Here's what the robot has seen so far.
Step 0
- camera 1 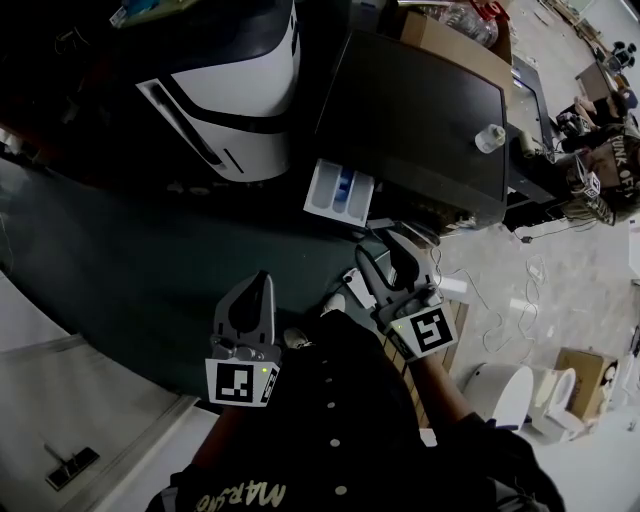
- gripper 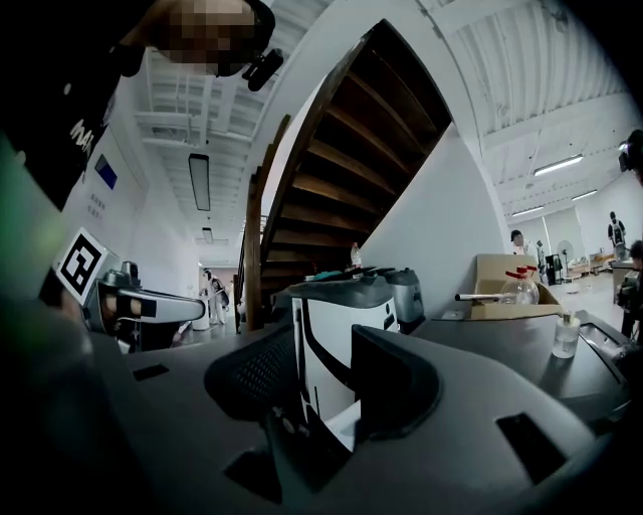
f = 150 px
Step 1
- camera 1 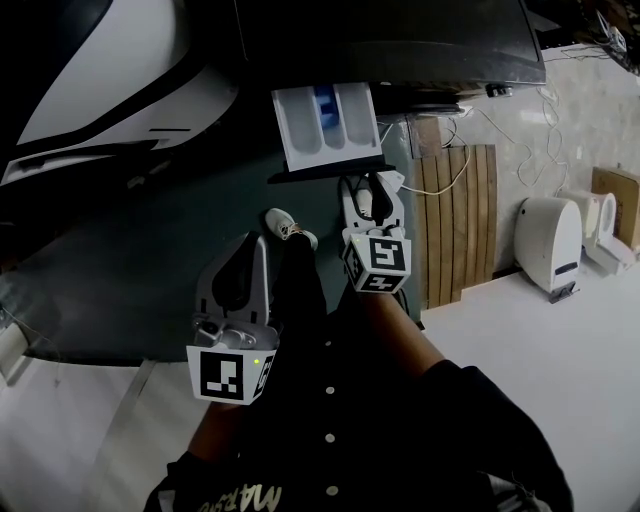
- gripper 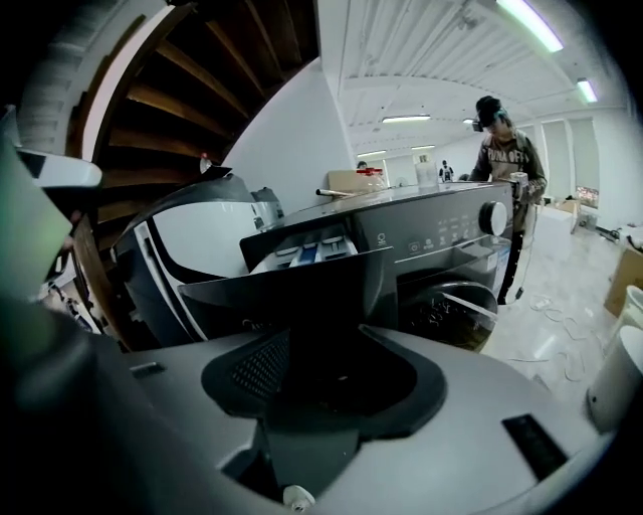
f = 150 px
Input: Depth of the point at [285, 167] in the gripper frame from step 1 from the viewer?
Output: I'd estimate 1.44 metres.
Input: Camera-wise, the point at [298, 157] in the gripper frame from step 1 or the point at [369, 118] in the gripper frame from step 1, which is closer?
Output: The point at [298, 157] in the gripper frame from step 1, I think.
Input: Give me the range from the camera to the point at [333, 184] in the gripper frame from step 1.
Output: Depth: 1.44 metres.
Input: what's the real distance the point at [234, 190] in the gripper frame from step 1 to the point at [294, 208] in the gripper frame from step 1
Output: roughly 1.15 metres
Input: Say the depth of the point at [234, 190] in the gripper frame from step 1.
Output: The point at [234, 190] in the gripper frame from step 1 sits about 0.49 metres away.
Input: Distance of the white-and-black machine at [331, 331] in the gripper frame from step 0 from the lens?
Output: Depth: 0.58 metres.
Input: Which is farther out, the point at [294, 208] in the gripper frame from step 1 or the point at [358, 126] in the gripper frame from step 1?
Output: Looks like the point at [358, 126] in the gripper frame from step 1.
